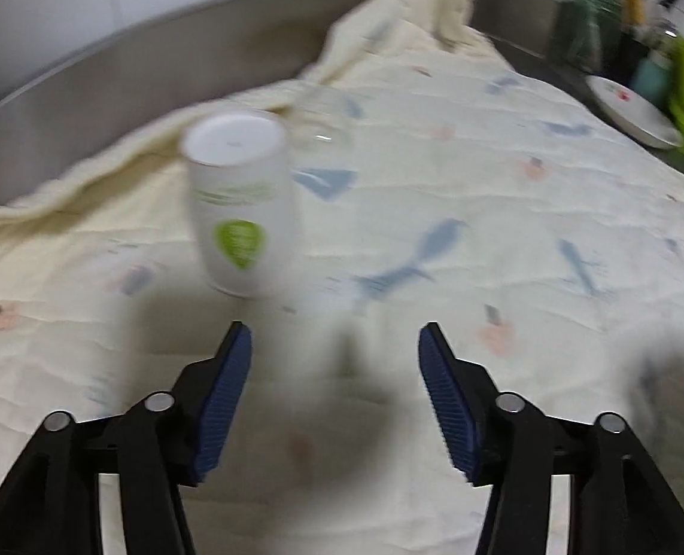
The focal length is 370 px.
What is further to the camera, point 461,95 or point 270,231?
point 461,95

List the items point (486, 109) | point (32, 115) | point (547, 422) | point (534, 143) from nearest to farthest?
point (547, 422)
point (32, 115)
point (534, 143)
point (486, 109)

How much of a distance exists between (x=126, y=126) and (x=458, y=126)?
0.30 metres

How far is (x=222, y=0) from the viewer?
240 mm

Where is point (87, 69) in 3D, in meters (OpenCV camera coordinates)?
(-0.186, -0.145, 0.188)

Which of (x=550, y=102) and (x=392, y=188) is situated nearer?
(x=392, y=188)

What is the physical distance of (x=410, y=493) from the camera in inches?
6.01

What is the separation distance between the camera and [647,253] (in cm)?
24.2

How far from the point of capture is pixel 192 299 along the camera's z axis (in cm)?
20.4

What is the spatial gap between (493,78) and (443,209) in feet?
0.93

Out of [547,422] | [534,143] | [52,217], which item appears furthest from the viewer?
[534,143]

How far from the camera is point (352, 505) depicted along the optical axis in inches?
5.85

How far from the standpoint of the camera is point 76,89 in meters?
0.19

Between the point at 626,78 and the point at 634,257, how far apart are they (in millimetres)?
540

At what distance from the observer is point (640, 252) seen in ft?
0.80

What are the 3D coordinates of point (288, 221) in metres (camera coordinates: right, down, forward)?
(-0.028, -0.029, 0.186)

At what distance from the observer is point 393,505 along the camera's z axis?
14.9 centimetres

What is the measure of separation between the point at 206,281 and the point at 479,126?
289 mm

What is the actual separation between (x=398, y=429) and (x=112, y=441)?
0.14 m

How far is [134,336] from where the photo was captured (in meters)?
0.19

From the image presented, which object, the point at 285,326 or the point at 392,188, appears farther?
the point at 392,188

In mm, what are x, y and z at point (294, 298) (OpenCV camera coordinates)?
(-27, 12, 210)

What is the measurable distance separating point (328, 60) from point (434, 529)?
35.6cm
